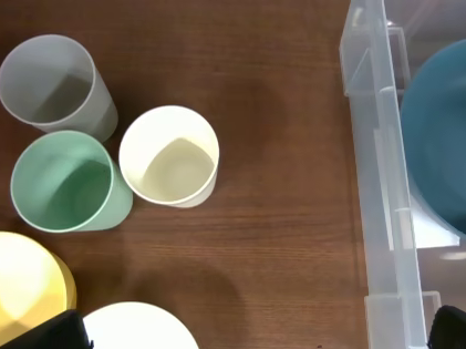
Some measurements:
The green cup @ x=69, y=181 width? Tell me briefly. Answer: Maybe 7.8 cm.
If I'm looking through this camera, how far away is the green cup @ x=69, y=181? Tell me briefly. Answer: About 32.8 cm from the camera.
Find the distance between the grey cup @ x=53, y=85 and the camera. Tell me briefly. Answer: 33.1 cm from the camera.
